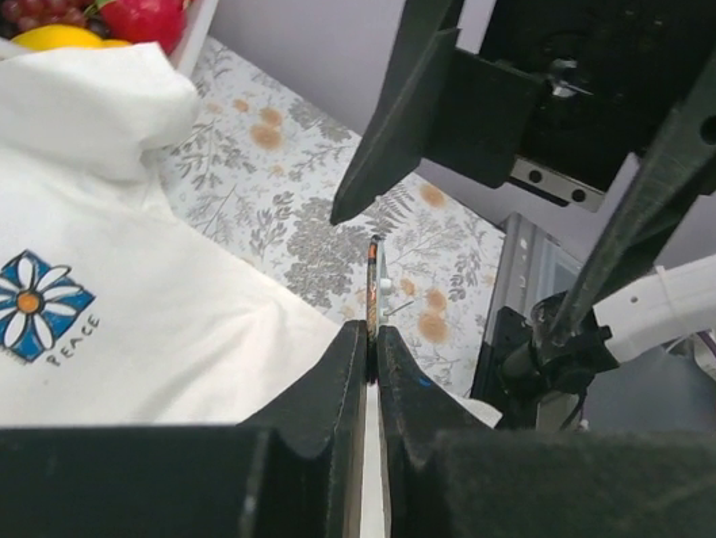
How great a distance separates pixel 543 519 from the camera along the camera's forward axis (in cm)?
3.1

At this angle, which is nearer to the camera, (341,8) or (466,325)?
(466,325)

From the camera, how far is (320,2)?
67.4 cm

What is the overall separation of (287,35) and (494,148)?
1.897ft

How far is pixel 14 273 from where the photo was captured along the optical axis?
0.429 m

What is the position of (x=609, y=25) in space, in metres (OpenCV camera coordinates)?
(0.090, -0.087, 0.185)

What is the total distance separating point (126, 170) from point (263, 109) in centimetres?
23.4

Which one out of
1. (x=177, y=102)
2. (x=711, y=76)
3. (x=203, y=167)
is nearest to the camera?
(x=711, y=76)

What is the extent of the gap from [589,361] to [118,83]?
485mm

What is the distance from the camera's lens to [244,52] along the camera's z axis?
0.749 meters

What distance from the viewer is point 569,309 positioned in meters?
0.161

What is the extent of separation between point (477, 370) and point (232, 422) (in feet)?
0.933

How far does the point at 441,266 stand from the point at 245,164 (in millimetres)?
265

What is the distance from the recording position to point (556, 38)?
0.198 metres

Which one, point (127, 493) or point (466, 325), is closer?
point (127, 493)

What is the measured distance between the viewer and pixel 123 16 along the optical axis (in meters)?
0.537

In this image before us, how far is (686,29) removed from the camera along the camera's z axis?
173mm

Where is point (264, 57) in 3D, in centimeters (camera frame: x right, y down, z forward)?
(-13.0, -29.5, 74.5)

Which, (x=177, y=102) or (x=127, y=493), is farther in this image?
(x=177, y=102)

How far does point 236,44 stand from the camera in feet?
2.444

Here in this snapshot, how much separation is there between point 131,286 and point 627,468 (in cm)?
48.2

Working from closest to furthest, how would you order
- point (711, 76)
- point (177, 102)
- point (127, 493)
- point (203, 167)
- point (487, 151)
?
point (127, 493) → point (711, 76) → point (487, 151) → point (177, 102) → point (203, 167)

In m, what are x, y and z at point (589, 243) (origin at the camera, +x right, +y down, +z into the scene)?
(0.356, -0.039, 0.801)
